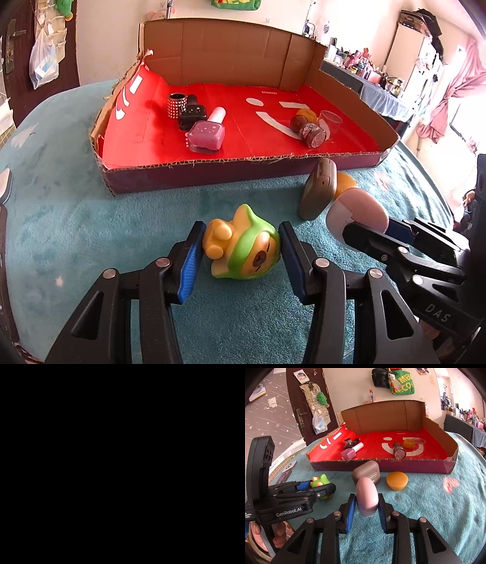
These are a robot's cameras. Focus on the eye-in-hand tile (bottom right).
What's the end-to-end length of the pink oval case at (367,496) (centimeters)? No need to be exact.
Somewhere around 5cm.

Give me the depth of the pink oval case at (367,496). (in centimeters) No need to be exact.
Its depth is about 10cm.

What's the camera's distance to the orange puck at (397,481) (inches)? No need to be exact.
It's 6in away.

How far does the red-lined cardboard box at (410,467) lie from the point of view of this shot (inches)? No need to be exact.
I'd estimate 6in.

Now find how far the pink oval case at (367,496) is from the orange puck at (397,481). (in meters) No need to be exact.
0.07m or so.

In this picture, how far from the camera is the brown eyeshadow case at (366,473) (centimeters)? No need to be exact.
The brown eyeshadow case at (366,473) sits about 14cm away.

